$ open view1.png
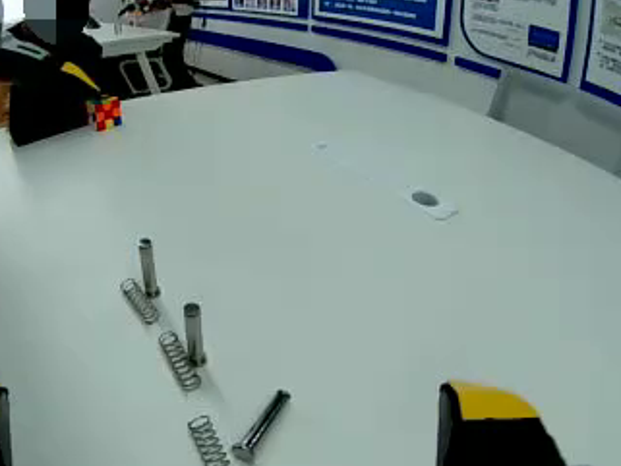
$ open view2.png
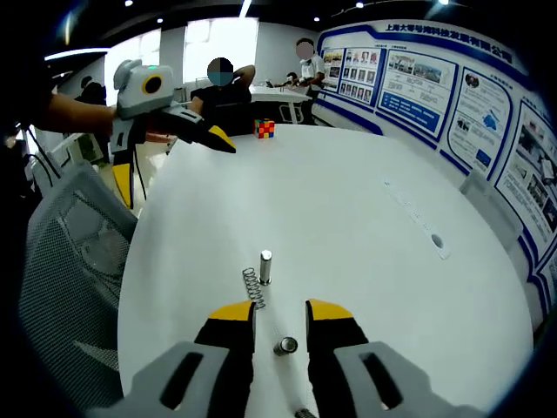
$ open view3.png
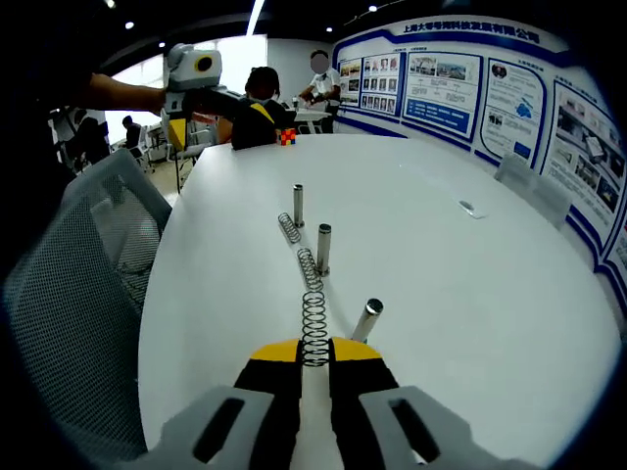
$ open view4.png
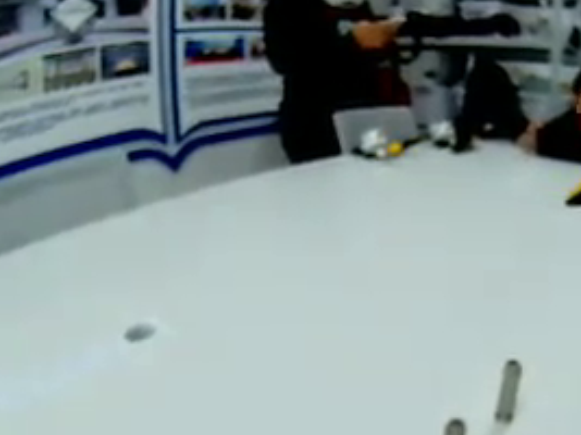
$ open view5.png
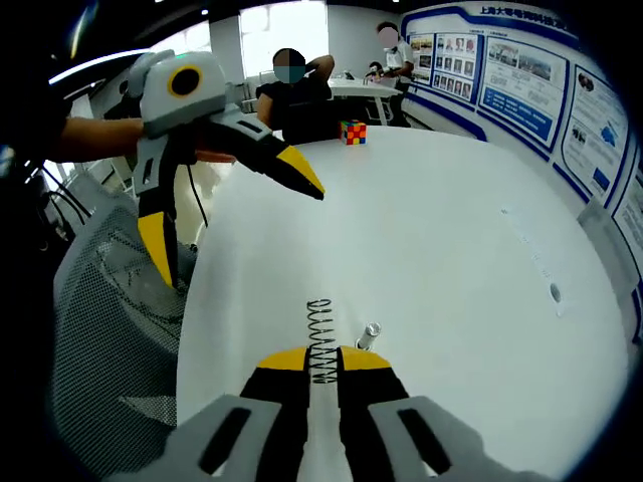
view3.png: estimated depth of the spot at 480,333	153 millimeters
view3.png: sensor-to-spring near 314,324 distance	171 millimeters
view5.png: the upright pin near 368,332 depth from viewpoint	152 millimeters
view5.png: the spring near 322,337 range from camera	204 millimeters
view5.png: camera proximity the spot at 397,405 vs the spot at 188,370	The spot at 397,405
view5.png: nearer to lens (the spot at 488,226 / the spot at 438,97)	The spot at 488,226
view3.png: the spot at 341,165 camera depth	487 millimeters
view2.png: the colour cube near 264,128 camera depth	551 millimeters
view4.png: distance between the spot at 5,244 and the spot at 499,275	1009 millimeters
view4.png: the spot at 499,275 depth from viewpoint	589 millimeters
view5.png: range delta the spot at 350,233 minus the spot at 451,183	-97 millimeters
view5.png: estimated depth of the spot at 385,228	304 millimeters
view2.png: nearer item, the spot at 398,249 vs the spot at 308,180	The spot at 398,249
